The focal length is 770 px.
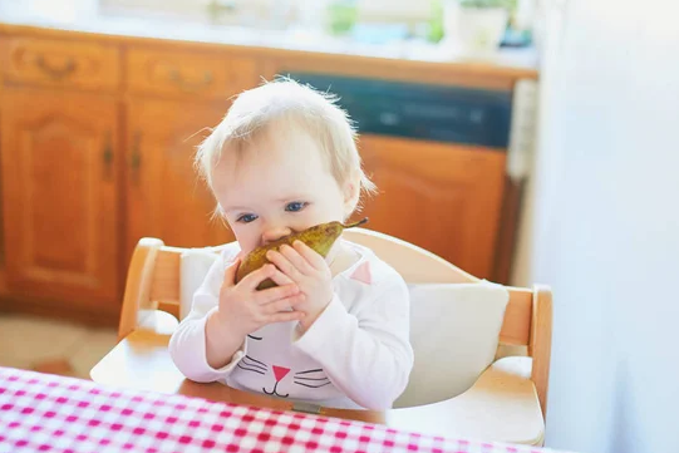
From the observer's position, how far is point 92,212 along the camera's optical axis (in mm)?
2388

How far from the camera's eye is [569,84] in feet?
5.26

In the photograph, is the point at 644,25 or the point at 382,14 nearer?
the point at 644,25

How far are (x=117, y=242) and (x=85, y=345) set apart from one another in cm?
35

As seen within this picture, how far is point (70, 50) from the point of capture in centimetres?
224

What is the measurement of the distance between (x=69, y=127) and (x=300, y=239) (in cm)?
175

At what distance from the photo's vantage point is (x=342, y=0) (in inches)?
103

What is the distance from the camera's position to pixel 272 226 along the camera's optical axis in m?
0.86

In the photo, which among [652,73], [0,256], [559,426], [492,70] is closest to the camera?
[652,73]

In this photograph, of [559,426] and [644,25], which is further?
[559,426]

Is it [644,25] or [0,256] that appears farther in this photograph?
[0,256]

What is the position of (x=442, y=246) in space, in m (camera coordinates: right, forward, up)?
(0.30, 2.22, -0.06)

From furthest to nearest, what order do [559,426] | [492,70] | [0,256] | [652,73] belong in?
[0,256], [492,70], [559,426], [652,73]

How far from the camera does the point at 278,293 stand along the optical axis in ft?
2.56

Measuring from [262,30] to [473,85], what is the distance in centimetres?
78

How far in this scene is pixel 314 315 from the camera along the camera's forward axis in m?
0.82

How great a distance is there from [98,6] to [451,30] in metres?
1.41

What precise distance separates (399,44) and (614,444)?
5.51 ft

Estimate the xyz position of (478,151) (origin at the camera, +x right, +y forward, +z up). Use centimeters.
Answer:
(38, 211, 20)

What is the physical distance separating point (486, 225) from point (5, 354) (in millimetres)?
1502

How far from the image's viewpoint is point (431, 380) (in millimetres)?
1074

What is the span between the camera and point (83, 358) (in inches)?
92.9

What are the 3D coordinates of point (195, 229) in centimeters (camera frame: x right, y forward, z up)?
(-44, 234, -1)
